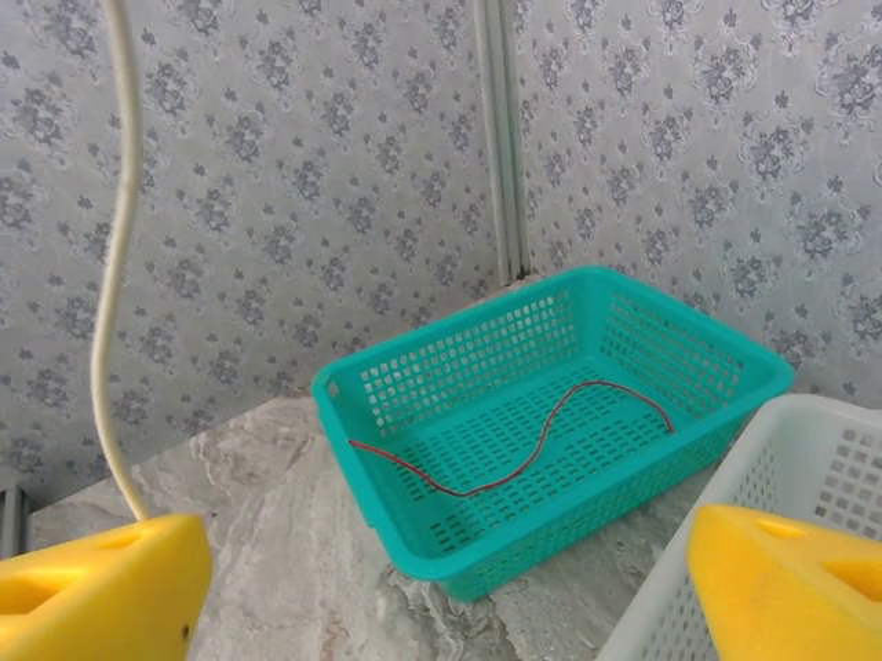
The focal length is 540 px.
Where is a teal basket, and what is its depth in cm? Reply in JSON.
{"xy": [455, 395], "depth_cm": 58.3}
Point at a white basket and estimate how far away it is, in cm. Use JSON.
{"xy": [804, 462], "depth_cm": 40.1}
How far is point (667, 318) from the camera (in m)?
0.531
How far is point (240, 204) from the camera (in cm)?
62.3
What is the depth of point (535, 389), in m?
0.606
